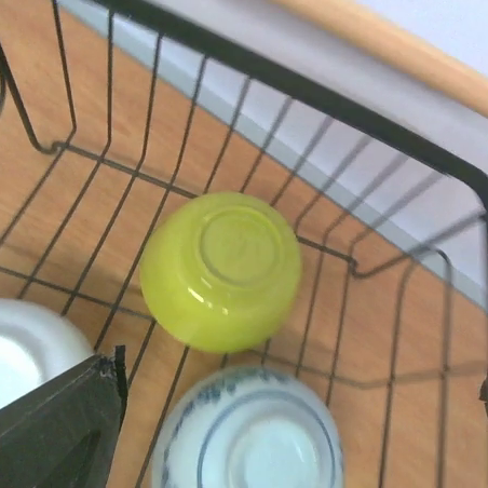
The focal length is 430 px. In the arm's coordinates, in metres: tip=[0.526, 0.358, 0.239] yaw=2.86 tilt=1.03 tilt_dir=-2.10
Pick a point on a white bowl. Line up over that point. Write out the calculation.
White bowl: at (251, 428)
Going straight down, the gripper lands at: (186, 430)
Gap right in the picture ≈ 0.029 m
Gap up in the picture ≈ 0.001 m
Picture right, in the arm's axes = (cos(yaw), sin(yaw)) = (cos(2.86), sin(2.86)) = (-0.961, 0.278)
Picture up, in the arm's axes = (-sin(yaw), cos(yaw)) = (-0.278, -0.961)
Move = gap right * picture right + gap up * picture up = 0.029 * (-0.961, 0.278) + 0.001 * (-0.278, -0.961) = (-0.028, 0.007) m
Target = tip + move = (0.526, 0.358) + (-0.028, 0.007) = (0.498, 0.365) m
Distance to move = sqrt((-0.028)^2 + 0.007^2) = 0.029 m
Lined up to begin with (within 0.02 m)? 0.029 >= 0.02, so no
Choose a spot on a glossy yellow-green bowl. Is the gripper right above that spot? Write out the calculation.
Glossy yellow-green bowl: at (221, 266)
Going straight down, the gripper lands at: (186, 430)
Gap right in the picture ≈ 0.005 m
Gap up in the picture ≈ 0.090 m
Picture right, in the arm's axes = (cos(yaw), sin(yaw)) = (cos(2.86), sin(2.86)) = (-0.961, 0.278)
Picture up, in the arm's axes = (-sin(yaw), cos(yaw)) = (-0.278, -0.961)
Move = gap right * picture right + gap up * picture up = 0.005 * (-0.961, 0.278) + 0.090 * (-0.278, -0.961) = (-0.030, -0.085) m
Target = tip + move = (0.526, 0.358) + (-0.030, -0.085) = (0.496, 0.273) m
Distance to move = sqrt((-0.030)^2 + (-0.085)^2) = 0.090 m
Lined up (within 0.02 m)? 0.090 >= 0.02, so no
